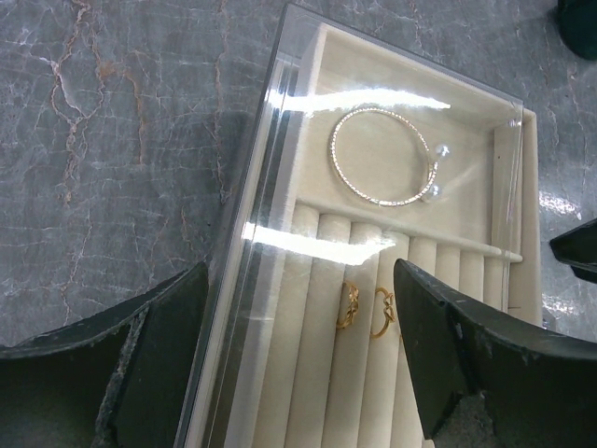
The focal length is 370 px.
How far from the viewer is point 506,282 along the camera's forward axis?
0.595 ft

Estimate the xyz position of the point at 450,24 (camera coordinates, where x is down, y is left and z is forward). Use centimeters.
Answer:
(-19.1, -13.9, 34.5)

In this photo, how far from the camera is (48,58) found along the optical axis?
22.3 centimetres

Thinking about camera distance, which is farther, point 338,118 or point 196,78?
point 196,78

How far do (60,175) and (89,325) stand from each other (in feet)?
0.537

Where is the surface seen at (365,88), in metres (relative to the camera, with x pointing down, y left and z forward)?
(-0.071, -0.032, 0.190)

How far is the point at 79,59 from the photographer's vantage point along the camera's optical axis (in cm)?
22.9

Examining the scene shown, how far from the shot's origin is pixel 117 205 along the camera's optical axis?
0.218 meters

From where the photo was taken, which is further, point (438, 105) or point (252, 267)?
point (438, 105)

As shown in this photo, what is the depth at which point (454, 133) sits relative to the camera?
0.666ft

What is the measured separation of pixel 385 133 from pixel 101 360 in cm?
16.4

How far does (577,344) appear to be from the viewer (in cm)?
6.9

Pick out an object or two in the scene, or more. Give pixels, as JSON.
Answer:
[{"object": "clear lid", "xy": [252, 280]}]

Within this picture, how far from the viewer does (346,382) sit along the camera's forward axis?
0.148 m

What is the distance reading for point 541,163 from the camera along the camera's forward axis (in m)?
0.343

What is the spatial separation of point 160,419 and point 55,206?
161 millimetres

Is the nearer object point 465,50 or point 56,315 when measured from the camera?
point 56,315

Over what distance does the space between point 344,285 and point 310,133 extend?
7.4cm
